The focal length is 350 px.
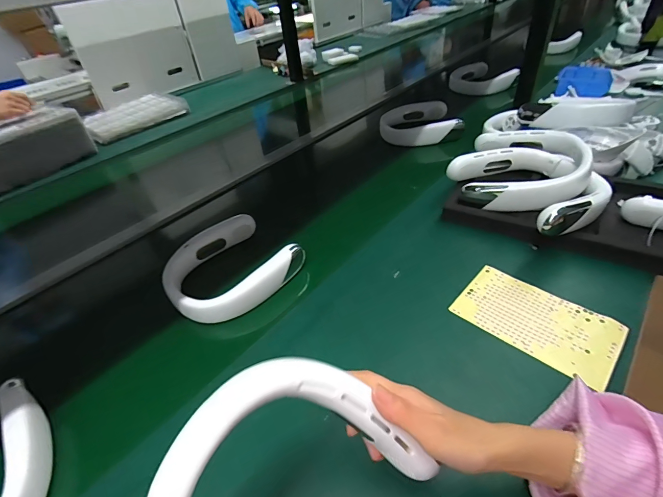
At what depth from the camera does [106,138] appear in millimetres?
1135

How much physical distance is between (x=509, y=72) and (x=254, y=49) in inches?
47.00

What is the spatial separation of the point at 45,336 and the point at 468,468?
66.69 inches

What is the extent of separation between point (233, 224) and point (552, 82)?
43.27 inches

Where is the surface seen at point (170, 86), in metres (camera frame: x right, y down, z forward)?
(-0.668, -0.672, 1.458)

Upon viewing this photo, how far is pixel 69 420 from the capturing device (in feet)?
1.46

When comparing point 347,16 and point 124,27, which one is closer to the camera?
point 124,27

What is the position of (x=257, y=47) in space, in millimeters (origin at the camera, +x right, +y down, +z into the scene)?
(-363, -989, 1730)

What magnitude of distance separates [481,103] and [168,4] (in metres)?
1.24

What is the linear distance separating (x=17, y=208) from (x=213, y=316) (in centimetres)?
93.5

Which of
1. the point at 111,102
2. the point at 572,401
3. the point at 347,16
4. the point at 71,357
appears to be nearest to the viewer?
the point at 572,401

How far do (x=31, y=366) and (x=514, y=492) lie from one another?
179.0cm

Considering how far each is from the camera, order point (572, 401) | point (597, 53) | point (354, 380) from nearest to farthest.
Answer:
1. point (354, 380)
2. point (572, 401)
3. point (597, 53)

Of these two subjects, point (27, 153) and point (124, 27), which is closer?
point (27, 153)

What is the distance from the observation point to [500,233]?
59.1cm

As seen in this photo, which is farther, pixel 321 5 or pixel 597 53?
pixel 321 5

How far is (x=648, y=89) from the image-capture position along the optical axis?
104.0 cm

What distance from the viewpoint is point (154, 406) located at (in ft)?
1.63

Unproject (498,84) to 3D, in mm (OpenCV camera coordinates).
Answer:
(519, -510, 1095)

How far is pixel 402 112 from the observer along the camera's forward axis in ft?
3.34

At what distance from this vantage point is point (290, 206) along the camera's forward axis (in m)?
1.79

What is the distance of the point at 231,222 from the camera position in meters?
0.66

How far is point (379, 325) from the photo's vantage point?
482 mm
